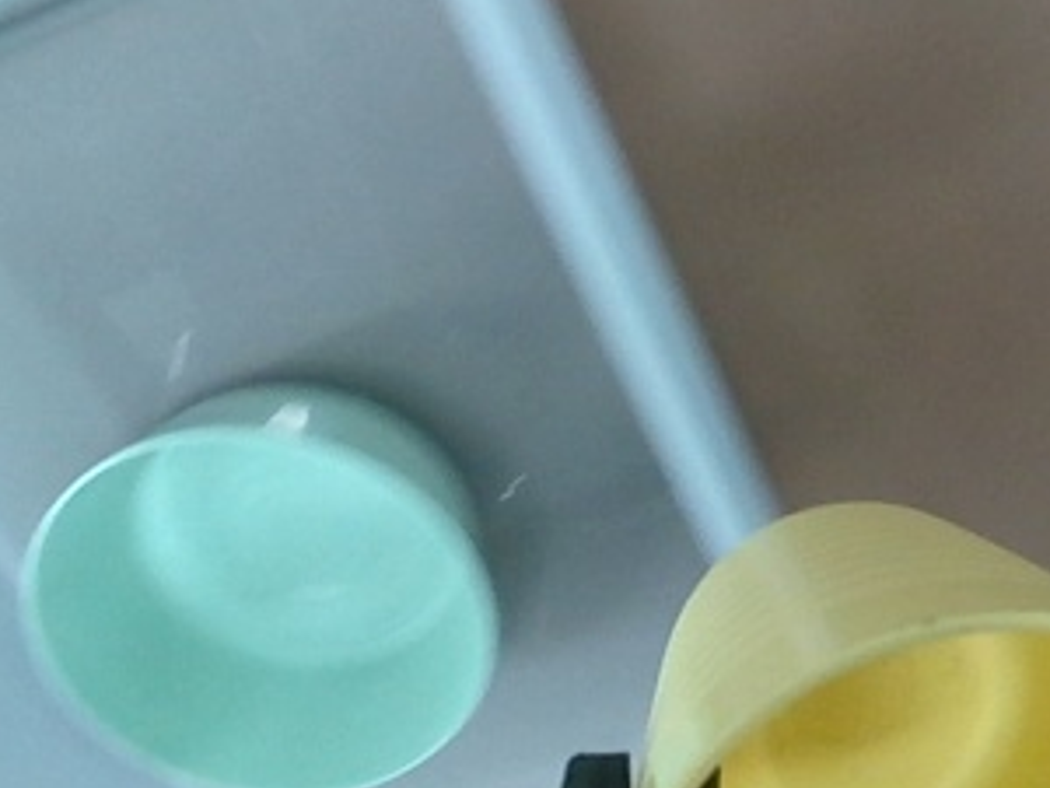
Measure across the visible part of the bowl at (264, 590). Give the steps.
Actual size ≈ 12.0 cm
Edges: (74, 710), (466, 508)
Size in the image = √((466 - 74)² + (710 - 508)²) = 441 px
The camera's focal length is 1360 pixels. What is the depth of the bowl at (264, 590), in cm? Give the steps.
Depth = focal length · actual size / size in the image = 1360 · 12.0 / 441 = 37.0 cm
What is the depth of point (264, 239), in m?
0.361
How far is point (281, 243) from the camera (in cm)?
36.1
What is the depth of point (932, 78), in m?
0.346
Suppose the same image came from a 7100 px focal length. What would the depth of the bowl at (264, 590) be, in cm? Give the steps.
Depth = focal length · actual size / size in the image = 7100 · 12.0 / 441 = 193.2 cm
